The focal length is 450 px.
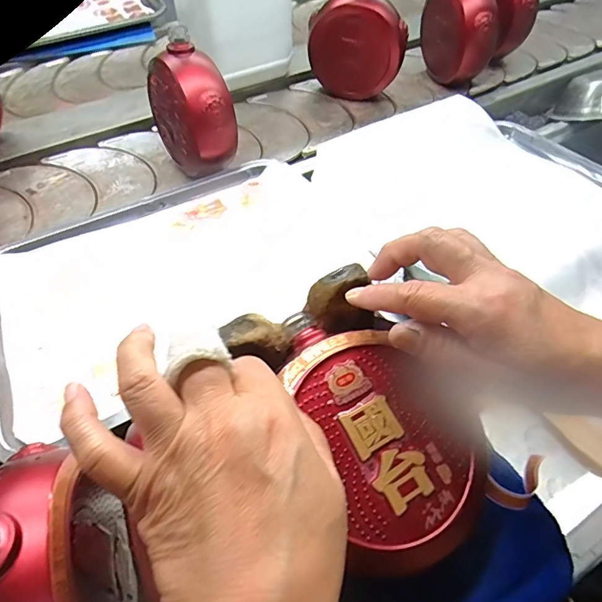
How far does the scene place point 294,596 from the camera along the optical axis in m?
0.15

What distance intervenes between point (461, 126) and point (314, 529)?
0.64 metres

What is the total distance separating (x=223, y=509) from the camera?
6.46 inches

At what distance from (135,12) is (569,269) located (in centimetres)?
87.9

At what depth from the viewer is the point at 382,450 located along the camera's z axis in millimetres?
249

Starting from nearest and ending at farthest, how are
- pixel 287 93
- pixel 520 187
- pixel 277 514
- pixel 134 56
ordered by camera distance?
pixel 277 514 < pixel 520 187 < pixel 287 93 < pixel 134 56

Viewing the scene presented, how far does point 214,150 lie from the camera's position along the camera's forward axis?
51.7 centimetres

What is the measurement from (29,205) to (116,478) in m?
0.50

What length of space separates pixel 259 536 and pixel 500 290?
0.516 feet

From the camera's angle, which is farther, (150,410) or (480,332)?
(480,332)

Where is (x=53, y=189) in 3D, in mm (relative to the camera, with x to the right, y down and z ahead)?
(-317, -143, 575)

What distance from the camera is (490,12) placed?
2.089ft

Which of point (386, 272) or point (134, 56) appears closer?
point (386, 272)

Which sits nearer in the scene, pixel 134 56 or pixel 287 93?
pixel 287 93

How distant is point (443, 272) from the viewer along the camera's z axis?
249 mm

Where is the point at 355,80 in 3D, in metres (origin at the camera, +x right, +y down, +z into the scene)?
(0.083, -0.332, 0.676)

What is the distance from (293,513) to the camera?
16.4cm

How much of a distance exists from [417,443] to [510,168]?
0.54 m

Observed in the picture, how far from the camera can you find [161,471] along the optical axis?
17.5 centimetres

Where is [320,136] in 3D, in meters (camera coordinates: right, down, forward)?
(0.028, -0.236, 0.645)

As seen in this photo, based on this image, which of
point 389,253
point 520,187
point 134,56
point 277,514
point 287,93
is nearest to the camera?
point 277,514

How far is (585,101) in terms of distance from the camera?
708 millimetres

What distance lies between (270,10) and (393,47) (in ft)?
0.61
